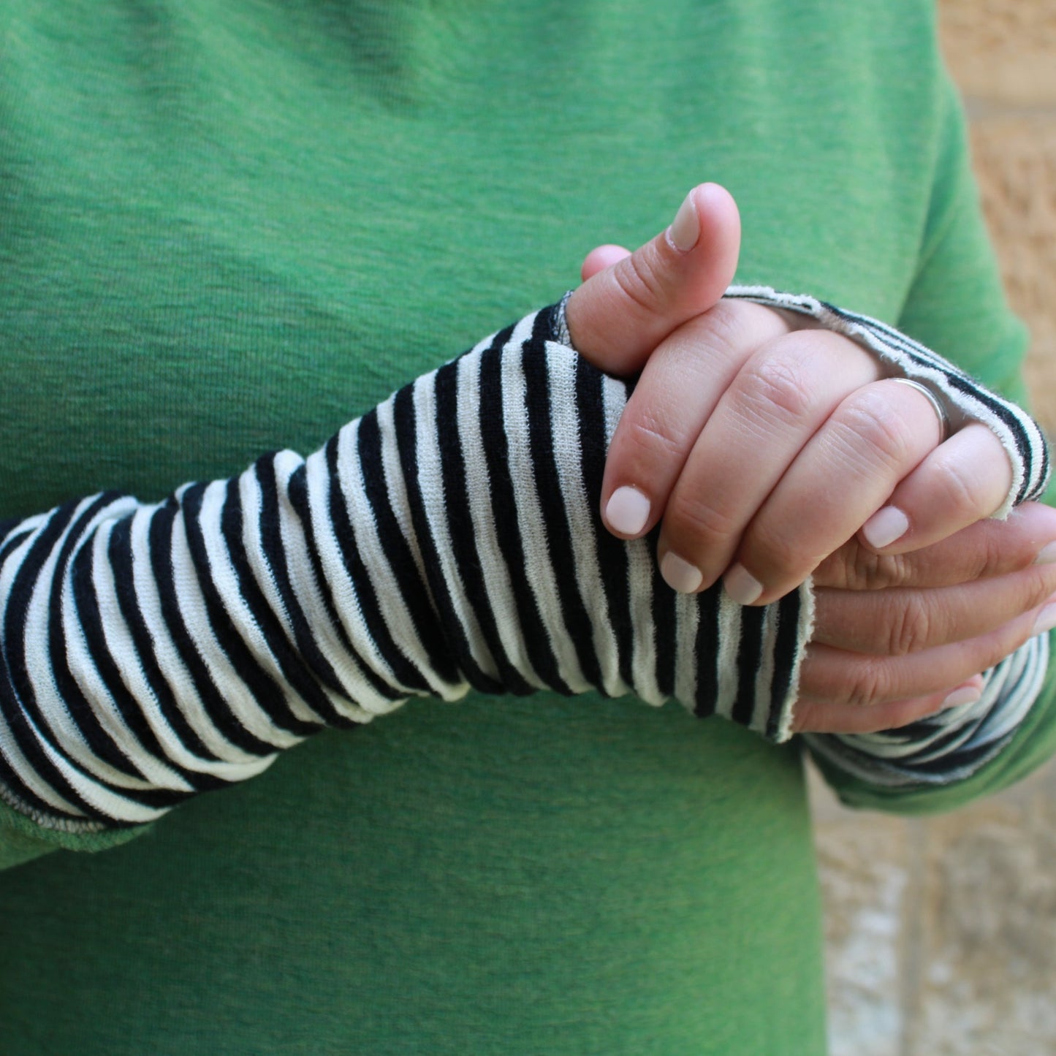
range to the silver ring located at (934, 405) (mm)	265
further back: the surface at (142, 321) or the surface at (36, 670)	surface at (142, 321)
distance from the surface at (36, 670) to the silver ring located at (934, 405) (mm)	203
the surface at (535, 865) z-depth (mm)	364
